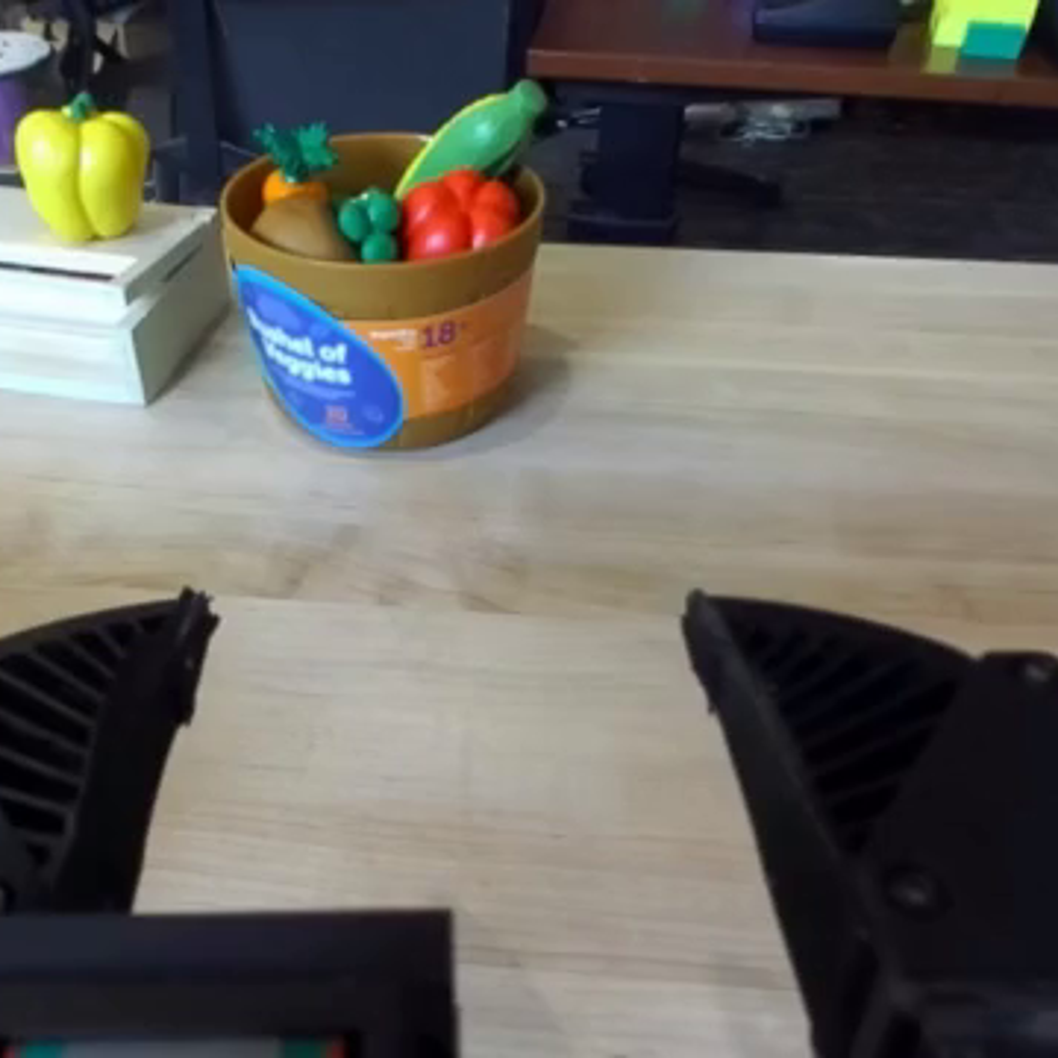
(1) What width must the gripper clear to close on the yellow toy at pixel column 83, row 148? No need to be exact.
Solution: The width of the yellow toy at pixel column 83, row 148 is 6 centimetres.
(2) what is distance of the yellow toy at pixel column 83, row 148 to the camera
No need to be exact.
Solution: The distance from the camera to the yellow toy at pixel column 83, row 148 is 49 centimetres.
